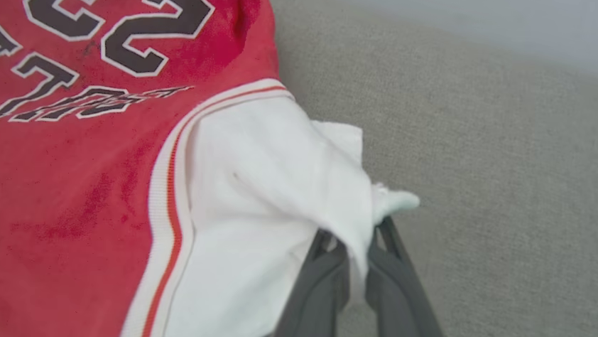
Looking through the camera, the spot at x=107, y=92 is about 24.1 centimetres away.
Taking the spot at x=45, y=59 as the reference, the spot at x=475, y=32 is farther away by 22.9 centimetres.
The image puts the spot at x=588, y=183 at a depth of 23.2 centimetres.
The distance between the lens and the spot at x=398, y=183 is 23.0 centimetres.
